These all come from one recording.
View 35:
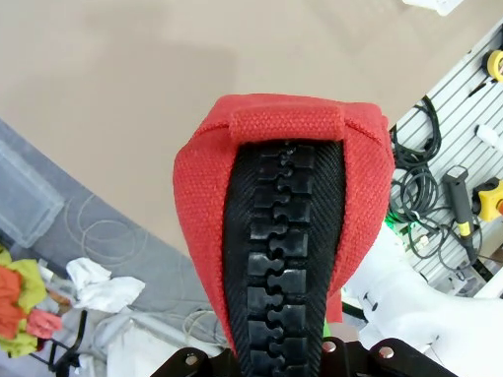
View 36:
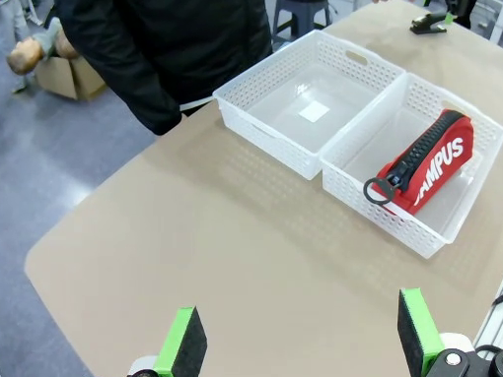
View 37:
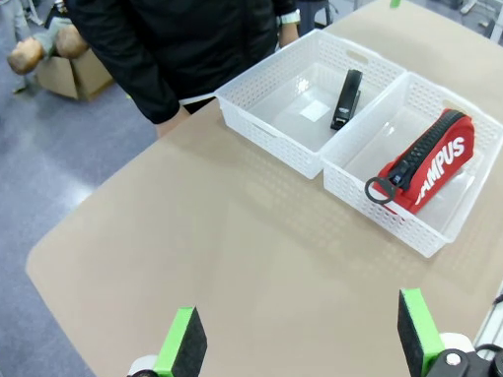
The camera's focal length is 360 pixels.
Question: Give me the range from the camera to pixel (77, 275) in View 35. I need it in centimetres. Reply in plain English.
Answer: The depth of pixel (77, 275) in View 35 is 133.9 cm.

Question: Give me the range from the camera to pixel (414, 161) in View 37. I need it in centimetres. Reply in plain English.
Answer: Pixel (414, 161) in View 37 appears at a camera distance of 44.5 cm.

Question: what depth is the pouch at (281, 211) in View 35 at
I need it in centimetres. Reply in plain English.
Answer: In camera coordinates, the pouch at (281, 211) in View 35 has a depth of 7.6 cm.

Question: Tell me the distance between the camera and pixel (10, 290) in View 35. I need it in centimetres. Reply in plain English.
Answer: The photo places pixel (10, 290) in View 35 at a depth of 112.5 cm.

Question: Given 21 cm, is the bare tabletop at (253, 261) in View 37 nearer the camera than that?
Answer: no

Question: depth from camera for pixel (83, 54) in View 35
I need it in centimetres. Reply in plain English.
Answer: Measured from the camera, pixel (83, 54) in View 35 is 32.6 cm away.

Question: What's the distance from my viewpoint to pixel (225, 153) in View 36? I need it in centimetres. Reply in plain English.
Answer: The photo places pixel (225, 153) in View 36 at a depth of 59.7 cm.

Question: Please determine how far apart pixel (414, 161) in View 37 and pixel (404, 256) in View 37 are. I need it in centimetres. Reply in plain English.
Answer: The actual distance between pixel (414, 161) in View 37 and pixel (404, 256) in View 37 is close to 13.6 cm.

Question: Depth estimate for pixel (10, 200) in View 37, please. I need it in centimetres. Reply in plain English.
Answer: The depth at pixel (10, 200) in View 37 is 178.4 cm.

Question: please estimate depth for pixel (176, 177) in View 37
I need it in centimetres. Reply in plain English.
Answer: Pixel (176, 177) in View 37 is at a depth of 57.4 cm.

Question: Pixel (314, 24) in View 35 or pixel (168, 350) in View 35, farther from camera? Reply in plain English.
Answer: Seen from the camera, of pixel (314, 24) in View 35 and pixel (168, 350) in View 35 the further one is pixel (168, 350) in View 35.

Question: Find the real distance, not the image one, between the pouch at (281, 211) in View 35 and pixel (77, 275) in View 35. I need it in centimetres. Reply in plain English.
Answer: The distance separating the pouch at (281, 211) in View 35 and pixel (77, 275) in View 35 is roughly 150.2 cm.

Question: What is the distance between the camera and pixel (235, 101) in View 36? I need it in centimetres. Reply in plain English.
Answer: In camera coordinates, pixel (235, 101) in View 36 has a depth of 61.1 cm.

